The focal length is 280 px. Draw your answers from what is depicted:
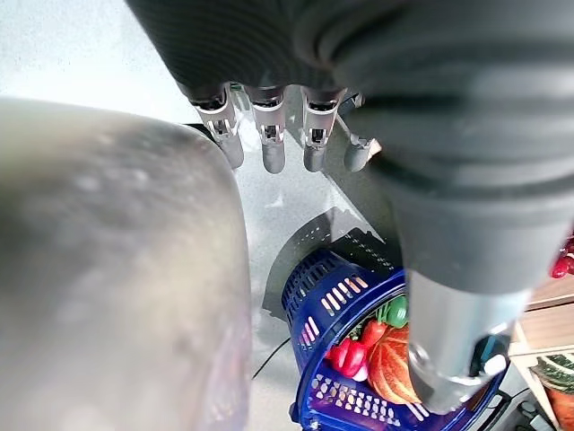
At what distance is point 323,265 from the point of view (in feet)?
2.045

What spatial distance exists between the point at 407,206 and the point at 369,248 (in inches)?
30.16

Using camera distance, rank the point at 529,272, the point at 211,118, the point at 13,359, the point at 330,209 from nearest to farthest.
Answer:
the point at 529,272, the point at 13,359, the point at 211,118, the point at 330,209

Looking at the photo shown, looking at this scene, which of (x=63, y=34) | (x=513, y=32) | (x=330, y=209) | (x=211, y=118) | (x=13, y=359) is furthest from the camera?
(x=330, y=209)

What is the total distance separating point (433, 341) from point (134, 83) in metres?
0.690

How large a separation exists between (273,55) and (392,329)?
27.22 inches

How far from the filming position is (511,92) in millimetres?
40

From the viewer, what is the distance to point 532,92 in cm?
4.0

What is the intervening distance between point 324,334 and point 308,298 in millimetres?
120

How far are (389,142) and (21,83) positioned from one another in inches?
29.23

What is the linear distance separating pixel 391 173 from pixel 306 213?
2.265 ft

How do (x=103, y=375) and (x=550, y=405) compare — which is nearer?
(x=103, y=375)

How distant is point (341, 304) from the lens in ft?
1.539

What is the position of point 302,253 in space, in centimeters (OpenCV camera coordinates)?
(2.8, 5.6, 77.3)

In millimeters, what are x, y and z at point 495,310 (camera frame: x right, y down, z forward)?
(43, 16, 61)

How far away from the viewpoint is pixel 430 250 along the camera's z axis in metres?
0.063

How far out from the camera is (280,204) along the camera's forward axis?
72.3cm

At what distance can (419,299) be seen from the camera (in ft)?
0.247

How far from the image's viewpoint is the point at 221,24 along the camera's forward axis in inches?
2.38

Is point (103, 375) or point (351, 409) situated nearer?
point (103, 375)

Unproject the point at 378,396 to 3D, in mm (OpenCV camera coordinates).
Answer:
(197, 371, 649)

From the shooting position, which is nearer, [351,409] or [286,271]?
[351,409]

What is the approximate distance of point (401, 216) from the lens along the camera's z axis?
64 millimetres
